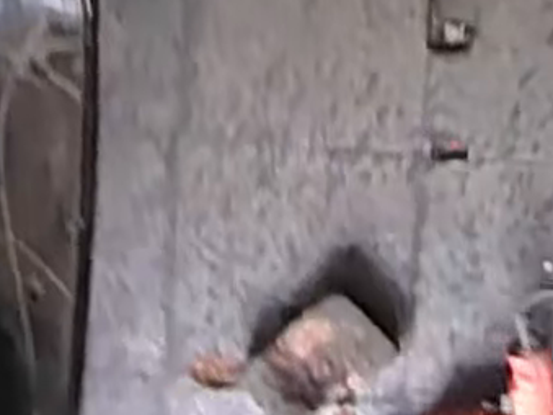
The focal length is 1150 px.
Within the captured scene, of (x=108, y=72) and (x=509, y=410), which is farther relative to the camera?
(x=108, y=72)

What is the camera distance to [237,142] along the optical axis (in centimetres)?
141.8

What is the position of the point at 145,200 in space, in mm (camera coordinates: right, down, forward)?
(-164, -9, 1454)

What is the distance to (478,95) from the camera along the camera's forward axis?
133.7 cm

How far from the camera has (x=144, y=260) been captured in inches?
57.70

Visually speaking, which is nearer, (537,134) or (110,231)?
(537,134)

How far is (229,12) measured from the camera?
1.401 meters

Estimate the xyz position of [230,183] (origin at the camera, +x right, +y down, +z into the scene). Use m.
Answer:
(-0.056, -0.029, 1.425)

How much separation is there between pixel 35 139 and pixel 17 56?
0.319 feet

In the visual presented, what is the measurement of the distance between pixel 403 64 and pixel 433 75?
3.7cm

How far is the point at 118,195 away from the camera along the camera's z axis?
4.805 ft

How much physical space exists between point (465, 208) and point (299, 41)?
0.282 m

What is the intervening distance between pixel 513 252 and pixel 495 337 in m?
0.107

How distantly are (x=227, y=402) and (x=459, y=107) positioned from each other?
0.473 meters

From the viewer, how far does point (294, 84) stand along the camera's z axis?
1388mm

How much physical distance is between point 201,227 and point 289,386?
22.6 centimetres

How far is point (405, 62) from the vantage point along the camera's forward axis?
1352 mm

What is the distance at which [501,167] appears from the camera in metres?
1.343

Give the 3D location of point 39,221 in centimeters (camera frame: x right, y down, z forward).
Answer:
(-22.9, 1.4, 112.7)

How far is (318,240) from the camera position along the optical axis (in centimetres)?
140.9
